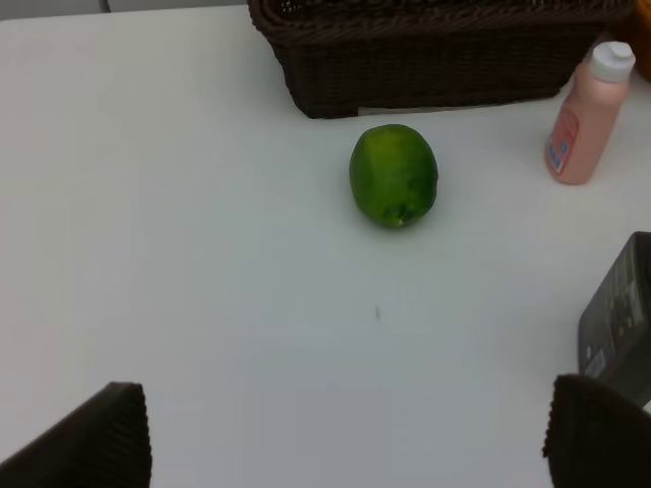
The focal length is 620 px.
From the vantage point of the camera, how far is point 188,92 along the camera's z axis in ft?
1.835

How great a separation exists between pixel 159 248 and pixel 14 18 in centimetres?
35.9

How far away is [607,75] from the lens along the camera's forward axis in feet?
1.311

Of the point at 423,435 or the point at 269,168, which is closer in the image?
the point at 423,435

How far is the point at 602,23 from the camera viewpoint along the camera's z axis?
0.444m

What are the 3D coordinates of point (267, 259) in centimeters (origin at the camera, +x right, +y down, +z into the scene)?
(-4.1, 1.4, 43.8)

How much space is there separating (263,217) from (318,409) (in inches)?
6.21

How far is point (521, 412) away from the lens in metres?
0.364

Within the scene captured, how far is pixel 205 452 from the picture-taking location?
13.87 inches

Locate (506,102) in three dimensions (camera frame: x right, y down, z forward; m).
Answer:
(0.154, -0.117, 0.527)

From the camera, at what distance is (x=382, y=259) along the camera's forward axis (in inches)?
17.15

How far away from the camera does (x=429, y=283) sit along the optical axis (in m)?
0.422

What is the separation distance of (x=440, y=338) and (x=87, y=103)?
1.223 feet

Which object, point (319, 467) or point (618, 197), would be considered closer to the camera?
point (319, 467)

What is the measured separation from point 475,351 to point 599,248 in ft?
0.417

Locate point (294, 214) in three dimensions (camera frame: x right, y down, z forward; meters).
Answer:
(-0.023, -0.020, 0.465)

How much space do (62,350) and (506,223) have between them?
31.6 cm

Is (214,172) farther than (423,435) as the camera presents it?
Yes

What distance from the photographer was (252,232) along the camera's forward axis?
0.455 m

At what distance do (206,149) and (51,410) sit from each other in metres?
0.234

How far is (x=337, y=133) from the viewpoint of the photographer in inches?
20.44
